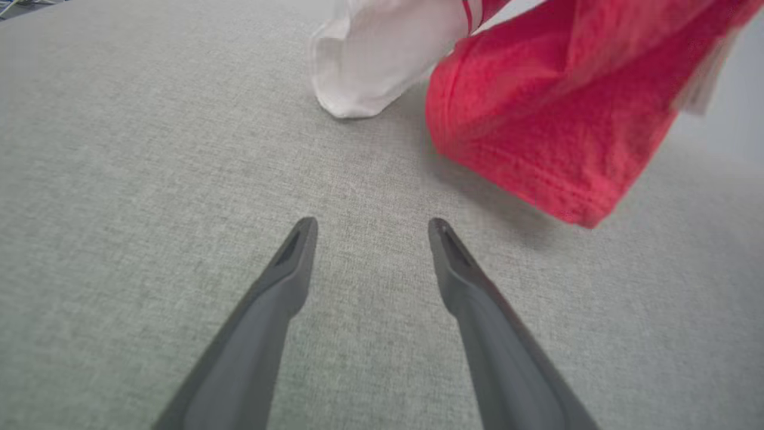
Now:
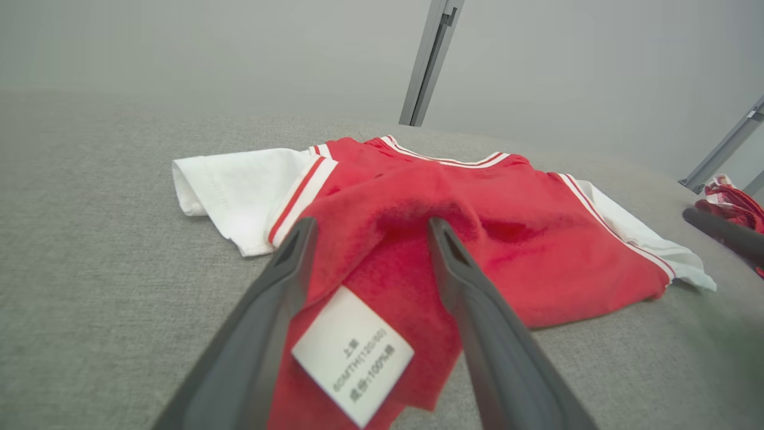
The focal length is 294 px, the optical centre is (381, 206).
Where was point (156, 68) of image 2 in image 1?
out of view
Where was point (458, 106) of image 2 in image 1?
hidden
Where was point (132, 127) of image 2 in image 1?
[299, 19]
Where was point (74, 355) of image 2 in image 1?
[290, 148]
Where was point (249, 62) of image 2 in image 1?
out of view
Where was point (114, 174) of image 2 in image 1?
[296, 46]
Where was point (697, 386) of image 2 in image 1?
out of view
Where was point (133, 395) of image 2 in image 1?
[334, 182]
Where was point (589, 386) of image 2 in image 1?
[692, 299]
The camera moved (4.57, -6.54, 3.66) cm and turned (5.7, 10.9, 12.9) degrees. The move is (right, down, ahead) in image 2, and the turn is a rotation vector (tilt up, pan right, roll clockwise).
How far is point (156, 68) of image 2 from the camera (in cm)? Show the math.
Same point in image 1: out of view, so can't triangulate
Depth by eye ≈ 55.1 cm
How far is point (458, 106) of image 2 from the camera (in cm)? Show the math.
Same point in image 1: hidden, so can't triangulate
Depth by eye ≈ 70.3 cm
